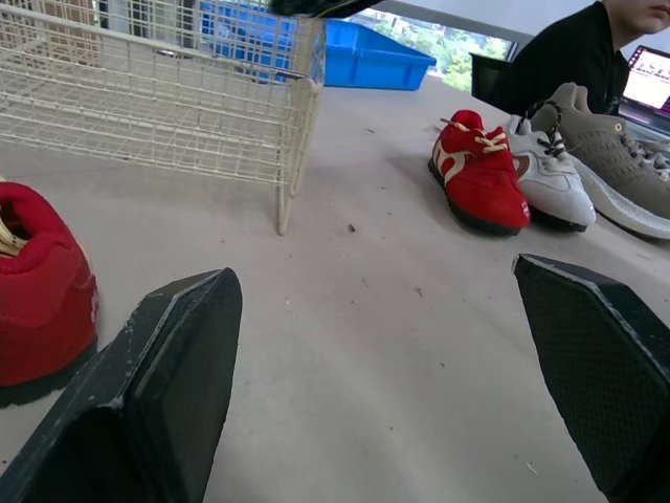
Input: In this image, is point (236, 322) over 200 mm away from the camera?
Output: No.
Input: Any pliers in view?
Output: No.
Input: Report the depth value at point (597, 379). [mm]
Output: 71 mm.
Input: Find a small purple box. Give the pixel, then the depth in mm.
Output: Small purple box not visible.
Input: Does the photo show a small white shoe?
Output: Yes.
